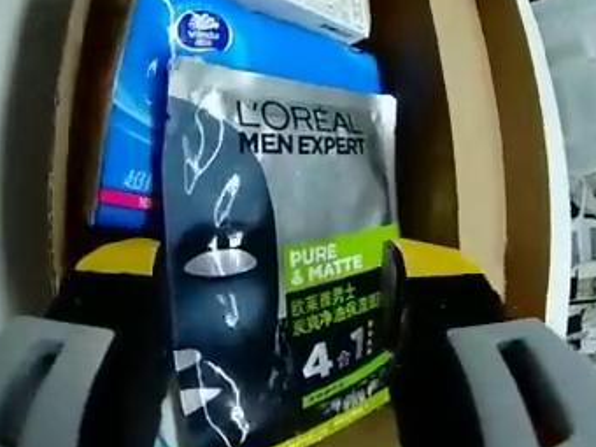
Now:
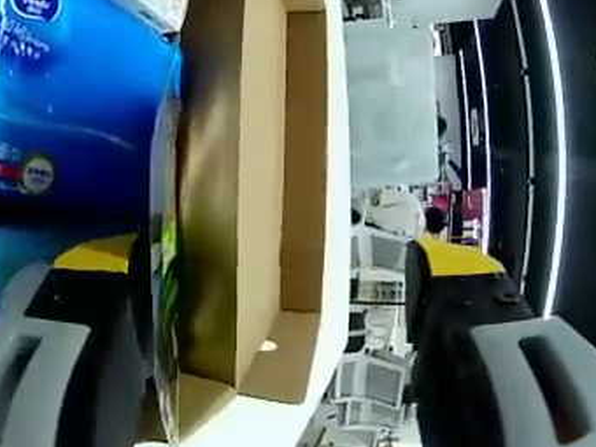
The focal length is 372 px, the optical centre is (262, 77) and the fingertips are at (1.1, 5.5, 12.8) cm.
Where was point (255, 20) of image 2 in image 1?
[442, 12]
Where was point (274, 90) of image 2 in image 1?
[481, 85]
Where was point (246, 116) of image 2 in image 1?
[455, 119]
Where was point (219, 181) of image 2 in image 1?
[436, 191]
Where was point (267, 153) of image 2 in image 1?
[483, 153]
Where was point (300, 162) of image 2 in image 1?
[519, 161]
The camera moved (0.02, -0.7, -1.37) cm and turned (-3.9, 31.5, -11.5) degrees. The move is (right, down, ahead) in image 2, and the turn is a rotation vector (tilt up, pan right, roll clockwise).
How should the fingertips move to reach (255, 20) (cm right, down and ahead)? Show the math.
Same point in image 1: (442, 12)
Lens distortion: too large to triangulate
Estimated depth ≈ 23.5 cm
Right of the camera = (x - centre x) × depth / focal length = (255 - 262) × 23.5 / 372 = -0.4 cm
Down from the camera = (y - centre y) × depth / focal length = (20 - 77) × 23.5 / 372 = -3.6 cm
Offset = (right, down, depth) - fingertips = (-0.4, -3.6, 23.5) - (1.1, 5.5, 12.8) = (-1.5, -9.1, 10.7) cm
Between the fingers? no
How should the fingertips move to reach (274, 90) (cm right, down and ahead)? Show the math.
Same point in image 1: (481, 85)
Lens distortion: too large to triangulate
Estimated depth ≈ 29.2 cm
Right of the camera = (x - centre x) × depth / focal length = (274 - 262) × 29.2 / 372 = 0.9 cm
Down from the camera = (y - centre y) × depth / focal length = (90 - 77) × 29.2 / 372 = 1.0 cm
Offset = (right, down, depth) - fingertips = (0.9, 1.0, 29.2) - (1.1, 5.5, 12.8) = (-0.2, -4.5, 16.4) cm
Between the fingers? no
